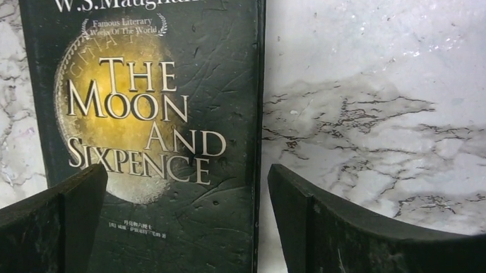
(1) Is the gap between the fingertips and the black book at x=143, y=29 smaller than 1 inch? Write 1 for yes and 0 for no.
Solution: 0
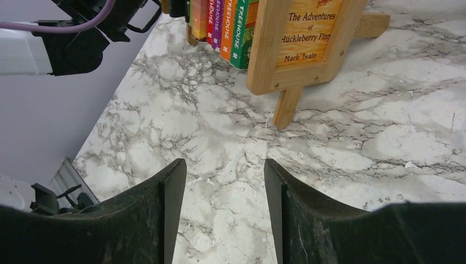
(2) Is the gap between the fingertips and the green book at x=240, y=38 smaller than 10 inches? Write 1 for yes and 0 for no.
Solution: 1
